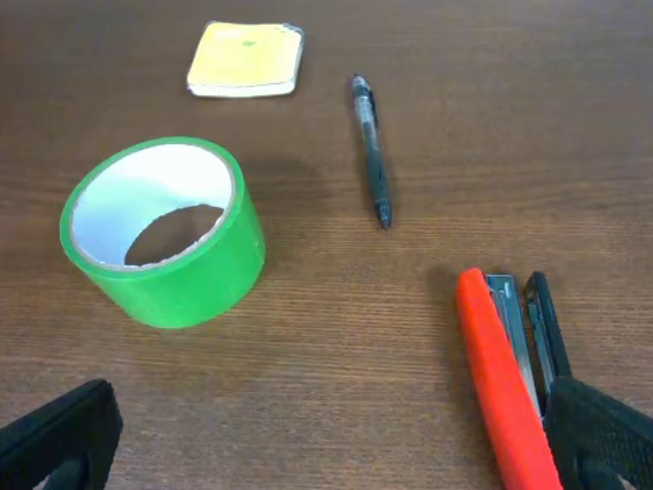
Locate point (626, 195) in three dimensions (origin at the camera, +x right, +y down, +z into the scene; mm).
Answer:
(173, -29, 248)

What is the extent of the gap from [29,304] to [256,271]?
129 mm

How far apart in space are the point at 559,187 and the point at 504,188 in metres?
0.032

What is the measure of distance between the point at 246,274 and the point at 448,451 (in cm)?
12.5

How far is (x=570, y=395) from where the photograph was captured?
86mm

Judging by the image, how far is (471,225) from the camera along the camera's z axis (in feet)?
0.813

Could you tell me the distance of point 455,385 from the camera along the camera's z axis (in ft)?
0.650

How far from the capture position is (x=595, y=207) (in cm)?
24.6

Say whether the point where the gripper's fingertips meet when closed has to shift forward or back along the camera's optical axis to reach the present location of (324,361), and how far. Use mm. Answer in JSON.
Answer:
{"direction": "forward", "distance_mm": 116}

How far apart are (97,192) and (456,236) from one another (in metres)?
0.192

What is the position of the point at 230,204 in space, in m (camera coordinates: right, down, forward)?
(-0.044, -0.019, 0.206)

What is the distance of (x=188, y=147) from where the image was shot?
0.759 feet

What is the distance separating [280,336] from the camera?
221mm

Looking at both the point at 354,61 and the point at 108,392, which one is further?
the point at 354,61

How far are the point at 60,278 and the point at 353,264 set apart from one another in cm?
16.7

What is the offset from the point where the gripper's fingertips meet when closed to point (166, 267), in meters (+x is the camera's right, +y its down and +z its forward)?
(-0.070, -0.024, 0.096)

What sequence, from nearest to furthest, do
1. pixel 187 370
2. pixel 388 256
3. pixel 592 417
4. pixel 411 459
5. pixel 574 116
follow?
1. pixel 592 417
2. pixel 411 459
3. pixel 187 370
4. pixel 388 256
5. pixel 574 116

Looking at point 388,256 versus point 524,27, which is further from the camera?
point 524,27

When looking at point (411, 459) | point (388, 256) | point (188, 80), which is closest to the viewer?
point (411, 459)

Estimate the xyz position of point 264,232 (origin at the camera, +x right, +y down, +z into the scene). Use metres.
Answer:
(-0.036, -0.008, 0.259)

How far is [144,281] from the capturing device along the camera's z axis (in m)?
0.191

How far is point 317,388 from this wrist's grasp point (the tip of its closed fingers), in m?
0.113

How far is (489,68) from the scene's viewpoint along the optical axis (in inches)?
12.92

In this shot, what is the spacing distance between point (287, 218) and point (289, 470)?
13.6cm

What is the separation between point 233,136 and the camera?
1.020ft

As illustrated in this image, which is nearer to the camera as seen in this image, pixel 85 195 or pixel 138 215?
pixel 85 195

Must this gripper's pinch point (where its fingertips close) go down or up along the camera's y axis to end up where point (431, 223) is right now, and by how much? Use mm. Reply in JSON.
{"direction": "up", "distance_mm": 46}
